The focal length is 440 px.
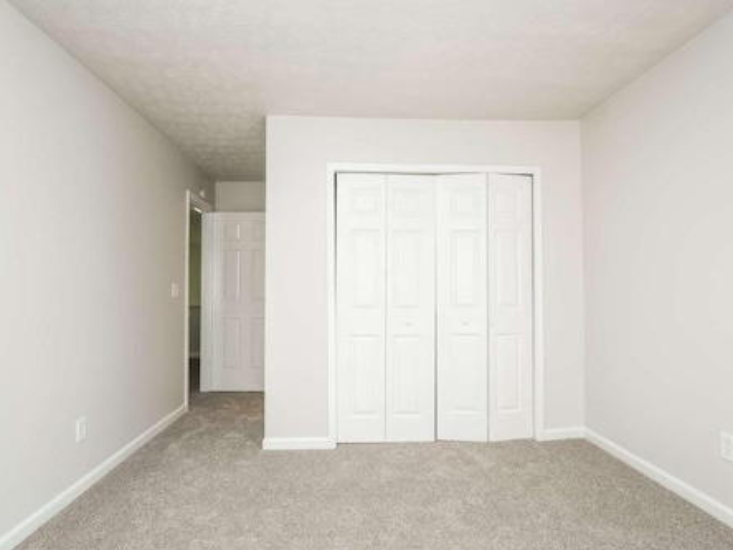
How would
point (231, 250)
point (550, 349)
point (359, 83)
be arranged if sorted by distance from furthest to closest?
point (231, 250) > point (550, 349) > point (359, 83)

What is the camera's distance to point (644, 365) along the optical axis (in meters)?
2.69

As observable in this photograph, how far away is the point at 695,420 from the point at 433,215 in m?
2.01

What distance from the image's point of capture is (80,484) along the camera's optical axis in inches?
94.9

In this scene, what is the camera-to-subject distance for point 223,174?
4941 millimetres

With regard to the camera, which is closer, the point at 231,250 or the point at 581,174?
the point at 581,174

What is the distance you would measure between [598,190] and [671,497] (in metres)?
1.97

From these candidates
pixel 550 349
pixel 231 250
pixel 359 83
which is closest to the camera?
pixel 359 83

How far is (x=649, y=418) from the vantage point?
2.63 meters

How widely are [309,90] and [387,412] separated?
2.29 metres

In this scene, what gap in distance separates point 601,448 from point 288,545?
7.52 ft

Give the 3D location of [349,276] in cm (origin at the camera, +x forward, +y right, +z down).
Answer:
(329, -13, 1)

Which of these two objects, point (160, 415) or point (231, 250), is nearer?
point (160, 415)

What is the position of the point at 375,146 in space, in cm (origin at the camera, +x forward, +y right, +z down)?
(331, 7, -95)

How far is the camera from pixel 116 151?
2.92 m

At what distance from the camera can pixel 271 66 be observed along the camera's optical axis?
8.37 ft

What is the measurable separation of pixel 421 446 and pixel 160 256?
2519 mm

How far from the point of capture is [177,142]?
3.92 m

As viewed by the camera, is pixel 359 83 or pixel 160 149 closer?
pixel 359 83

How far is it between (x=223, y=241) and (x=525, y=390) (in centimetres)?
343

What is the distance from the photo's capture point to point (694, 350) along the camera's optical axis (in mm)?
2327

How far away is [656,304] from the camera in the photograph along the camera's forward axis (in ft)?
8.54

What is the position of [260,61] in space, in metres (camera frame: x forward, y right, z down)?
(2.50, -0.59, -1.18)
